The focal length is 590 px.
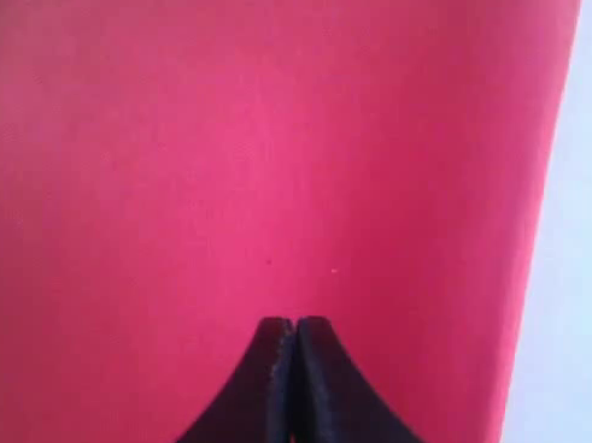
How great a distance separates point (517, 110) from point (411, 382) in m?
0.092

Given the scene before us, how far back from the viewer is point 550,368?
0.186 meters

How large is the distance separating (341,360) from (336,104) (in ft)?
0.373

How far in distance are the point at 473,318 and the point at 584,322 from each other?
0.106 feet

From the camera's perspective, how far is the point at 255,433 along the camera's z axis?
77mm

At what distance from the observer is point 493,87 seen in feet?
0.612

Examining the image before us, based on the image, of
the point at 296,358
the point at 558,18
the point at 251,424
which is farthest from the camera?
the point at 558,18

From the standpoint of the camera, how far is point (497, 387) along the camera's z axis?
0.188 metres

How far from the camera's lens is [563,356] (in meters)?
0.185

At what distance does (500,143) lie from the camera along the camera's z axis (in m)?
0.187

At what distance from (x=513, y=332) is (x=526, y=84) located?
7.7cm

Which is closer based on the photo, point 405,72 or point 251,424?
point 251,424

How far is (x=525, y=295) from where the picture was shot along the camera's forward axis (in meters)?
0.187

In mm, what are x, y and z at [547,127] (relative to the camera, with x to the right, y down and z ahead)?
(78, -29, 185)

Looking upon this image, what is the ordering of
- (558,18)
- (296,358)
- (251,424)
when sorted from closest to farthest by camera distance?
(251,424)
(296,358)
(558,18)

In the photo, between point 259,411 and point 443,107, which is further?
point 443,107

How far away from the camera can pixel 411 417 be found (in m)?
0.191

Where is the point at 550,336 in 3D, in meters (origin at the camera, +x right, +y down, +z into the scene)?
(0.078, 0.035, 0.186)

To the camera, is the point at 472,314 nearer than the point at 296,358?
No

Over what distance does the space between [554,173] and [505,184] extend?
1.5 cm

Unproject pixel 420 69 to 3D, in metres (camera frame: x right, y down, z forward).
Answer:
(0.040, -0.049, 0.190)

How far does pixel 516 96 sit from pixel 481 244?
48 mm

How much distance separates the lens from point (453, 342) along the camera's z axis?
18.9 centimetres
